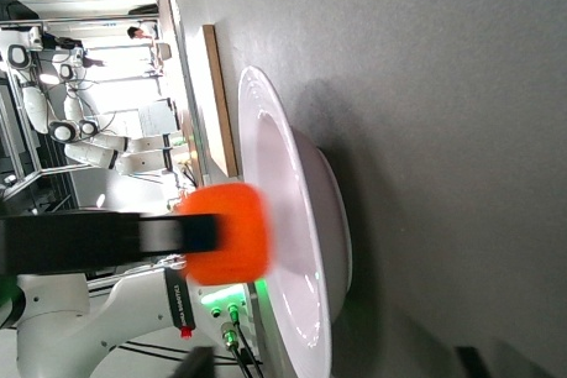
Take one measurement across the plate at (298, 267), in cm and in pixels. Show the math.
Physical size ≈ 15.0 cm
Edge pixels: (270, 81), (330, 365)
Size in pixels = √((330 - 270)² + (365 - 81)²) = 290 px
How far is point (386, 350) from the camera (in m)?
0.267
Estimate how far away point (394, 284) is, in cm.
23.9
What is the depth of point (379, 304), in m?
0.264
